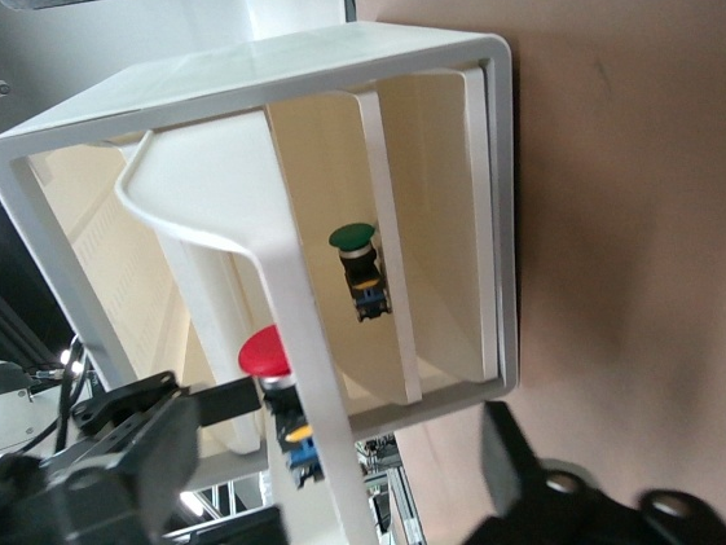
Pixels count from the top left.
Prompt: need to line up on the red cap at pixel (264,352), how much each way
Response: left by 0.041 meters, up by 0.001 meters

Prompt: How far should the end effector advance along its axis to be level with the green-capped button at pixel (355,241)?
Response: 0.247 meters

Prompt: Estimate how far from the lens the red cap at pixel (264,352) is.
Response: 0.243 meters

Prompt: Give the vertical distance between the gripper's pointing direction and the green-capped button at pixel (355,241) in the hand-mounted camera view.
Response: up by 0.039 meters

